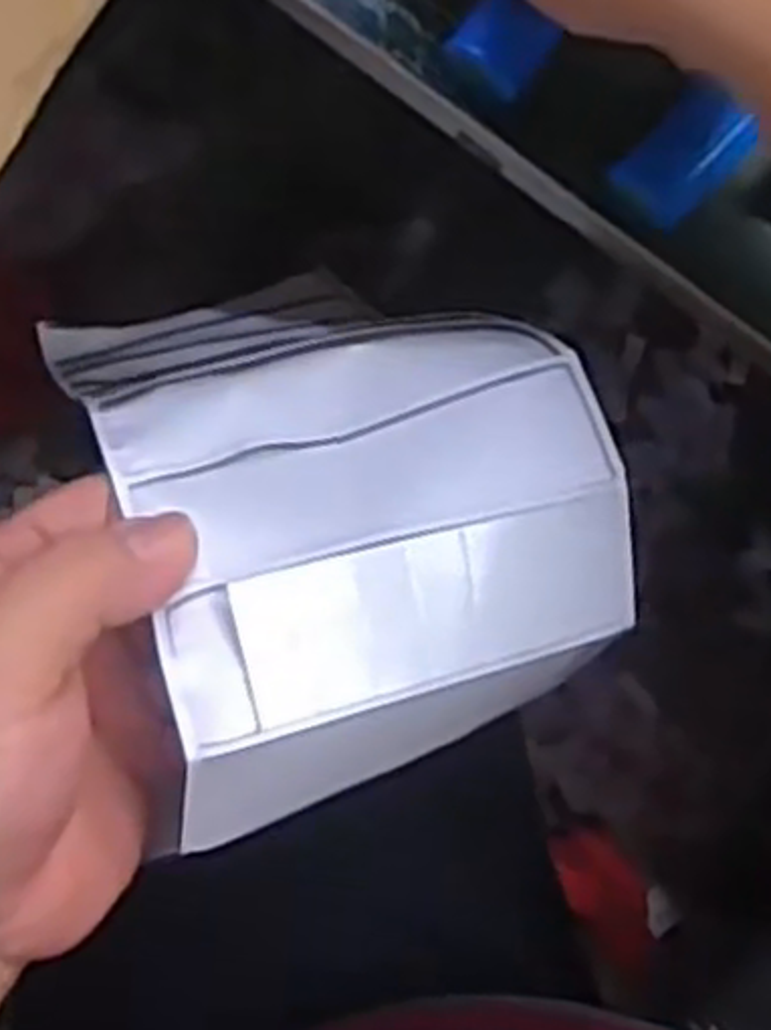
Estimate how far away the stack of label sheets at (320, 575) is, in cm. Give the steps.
Opposite edges: (297, 275), (402, 767)
Actual span ≈ 13.0 cm
Span in pixels = √((402 - 297)² + (767 - 275)²) = 503 px
Focal length ≈ 1420 px
Distance = focal length × actual span / span in pixels = 1420 × 13.0 / 503 = 36.7 cm
